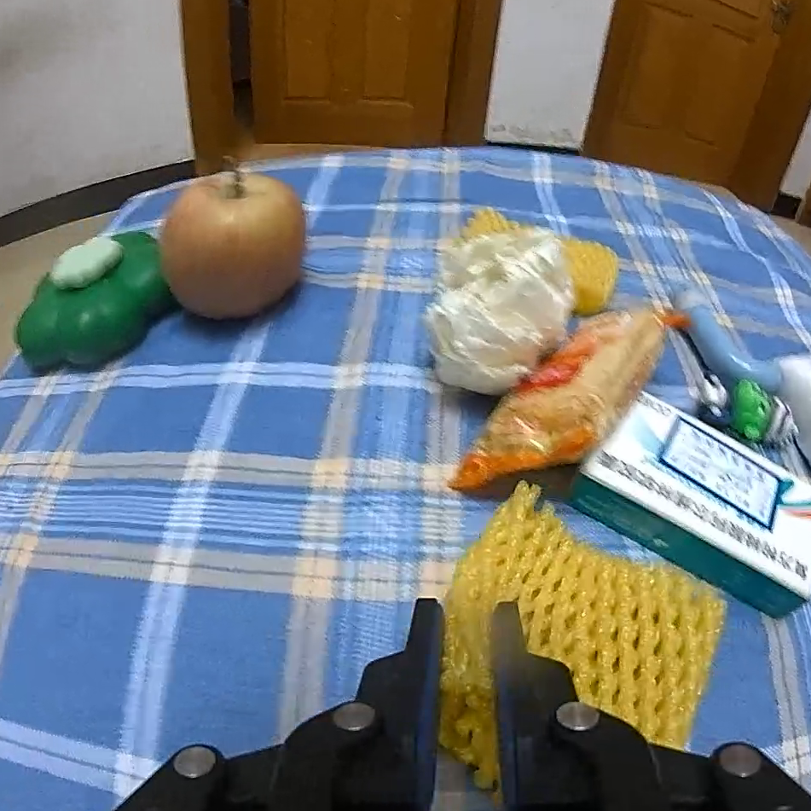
width of the white plastic wrapper located at column 501, row 308 in scene:
52 mm
the yellow sponge located at column 638, row 631 depth value:
130 mm
the green toy located at column 102, row 296 vs the orange snack packet located at column 553, row 419 farther:
the green toy
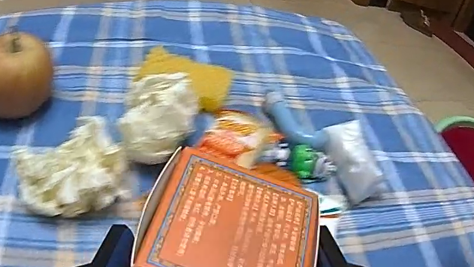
width of the white tissue located at column 156, row 123 in scene:
46 mm
the orange box located at column 226, row 243 depth value:
97 mm
the white tissue located at column 156, row 123 vs the yellow sponge located at column 210, row 80 farther:
the yellow sponge
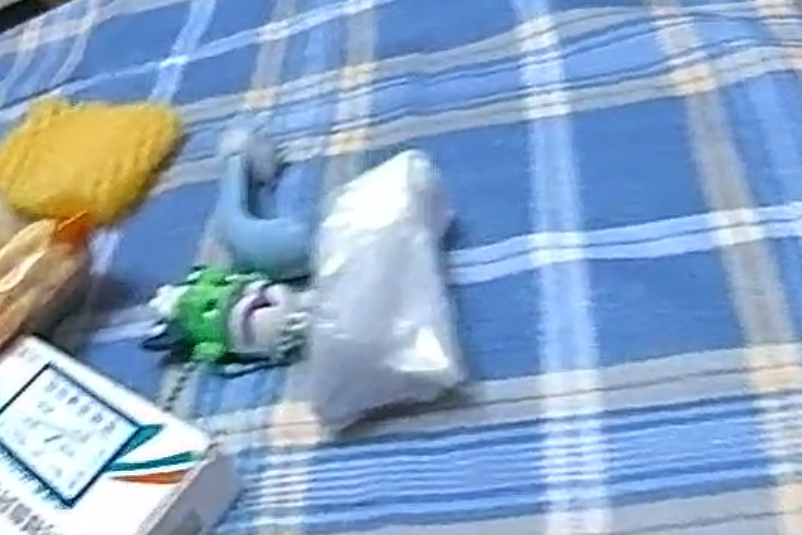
width of the plastic bag located at column 380, row 290 in scene:
32 mm
the plastic bag located at column 380, row 290 depth value:
211 mm
